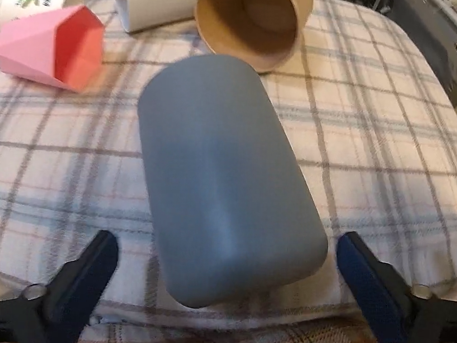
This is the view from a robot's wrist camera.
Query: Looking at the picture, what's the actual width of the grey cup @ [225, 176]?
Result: 2.5 inches, roughly.
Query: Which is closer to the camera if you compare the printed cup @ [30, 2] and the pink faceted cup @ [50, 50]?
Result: The pink faceted cup is closer to the camera.
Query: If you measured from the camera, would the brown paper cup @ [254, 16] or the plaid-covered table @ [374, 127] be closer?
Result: The plaid-covered table, I think.
